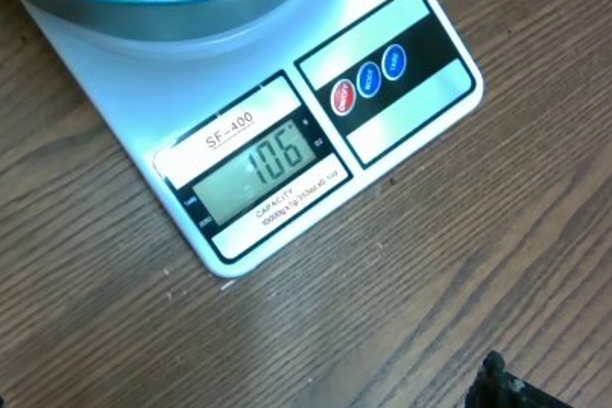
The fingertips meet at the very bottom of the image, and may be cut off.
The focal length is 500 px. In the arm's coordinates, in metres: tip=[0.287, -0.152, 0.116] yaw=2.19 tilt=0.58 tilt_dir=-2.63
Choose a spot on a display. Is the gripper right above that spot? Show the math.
Display: at (264, 164)
Where the gripper would land: (220, 325)
Gap right in the picture ~ 0.019 m
Gap up in the picture ~ 0.069 m
Picture right, in the arm's axes = (cos(yaw), sin(yaw)) = (cos(2.19), sin(2.19)) = (-0.580, 0.814)
Picture up, in the arm's axes = (-sin(yaw), cos(yaw)) = (-0.814, -0.580)
Move = gap right * picture right + gap up * picture up = 0.019 * (-0.580, 0.814) + 0.069 * (-0.814, -0.580) = (-0.067, -0.025) m
New position = tip + move = (0.287, -0.152) + (-0.067, -0.025) = (0.220, -0.177) m
Distance to move = sqrt((-0.067)**2 + (-0.025)**2) = 0.072 m
Lined up (within 0.02 m)? 0.072 >= 0.02, so no
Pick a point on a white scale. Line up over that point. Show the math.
White scale: at (264, 116)
Where the gripper would land: (220, 325)
Gap right in the picture ~ 0.018 m
Gap up in the picture ~ 0.089 m
Picture right, in the arm's axes = (cos(yaw), sin(yaw)) = (cos(2.19), sin(2.19)) = (-0.580, 0.814)
Picture up, in the arm's axes = (-sin(yaw), cos(yaw)) = (-0.814, -0.580)
Move = gap right * picture right + gap up * picture up = 0.018 * (-0.580, 0.814) + 0.089 * (-0.814, -0.580) = (-0.083, -0.037) m
New position = tip + move = (0.287, -0.152) + (-0.083, -0.037) = (0.204, -0.189) m
Distance to move = sqrt((-0.083)**2 + (-0.037)**2) = 0.091 m
Lined up before moving (within 0.02 m)? 0.091 >= 0.02, so no
